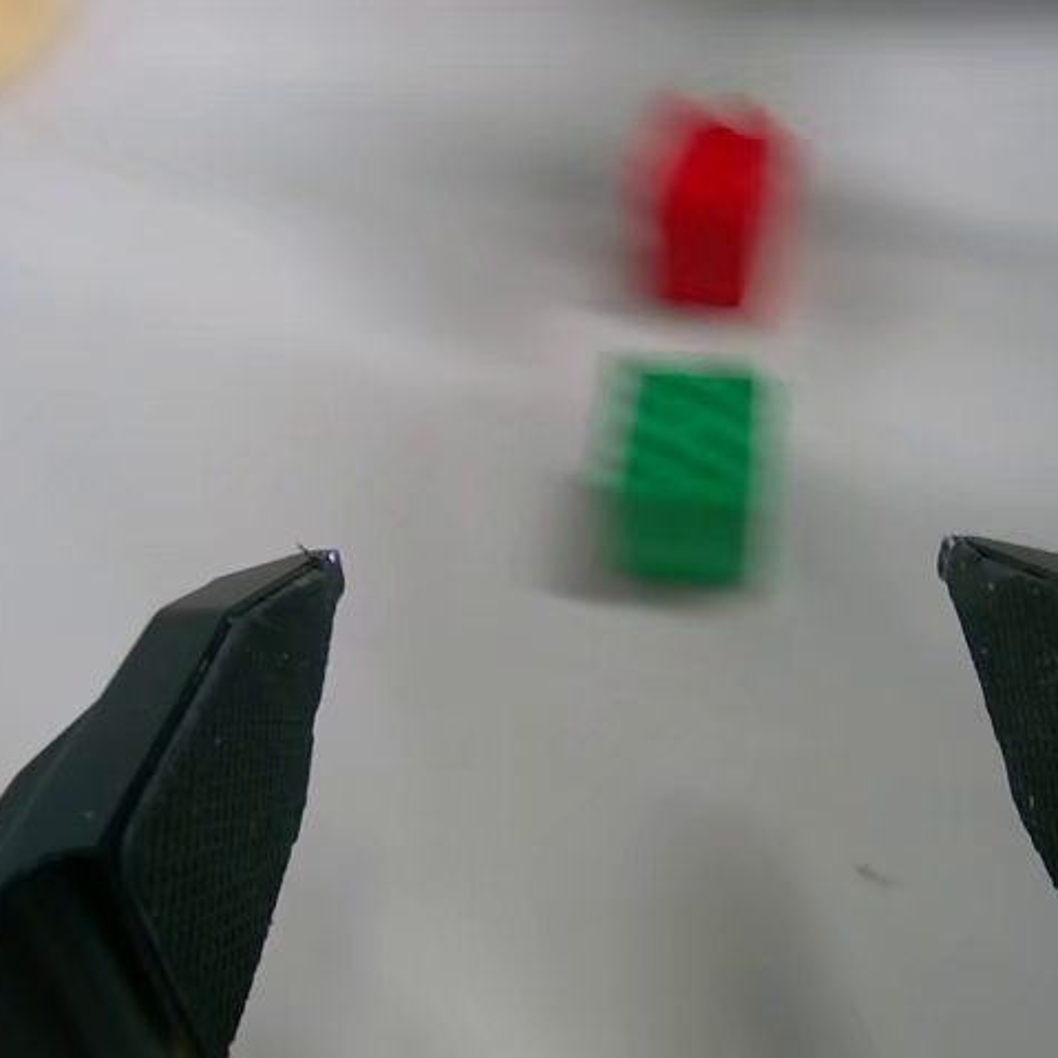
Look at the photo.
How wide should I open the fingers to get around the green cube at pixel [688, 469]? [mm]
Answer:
27 millimetres, roughly.
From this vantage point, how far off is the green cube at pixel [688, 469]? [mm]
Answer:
About 160 millimetres.
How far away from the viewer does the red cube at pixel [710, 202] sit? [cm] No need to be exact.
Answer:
About 19 centimetres.
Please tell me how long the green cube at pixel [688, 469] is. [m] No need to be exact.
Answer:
Best guess, 0.04 metres.
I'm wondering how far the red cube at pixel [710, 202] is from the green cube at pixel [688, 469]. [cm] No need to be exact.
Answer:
Around 7 centimetres.
